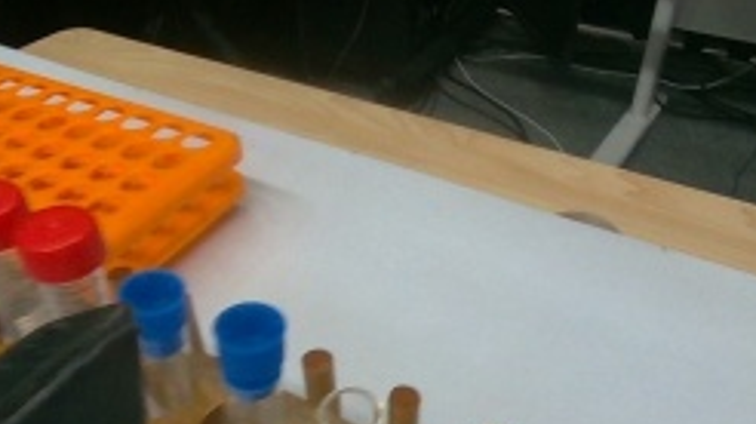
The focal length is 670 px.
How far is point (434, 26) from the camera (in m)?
1.81
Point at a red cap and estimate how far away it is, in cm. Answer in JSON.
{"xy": [56, 235], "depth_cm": 16.7}
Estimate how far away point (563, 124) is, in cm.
171.0
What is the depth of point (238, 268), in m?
0.36
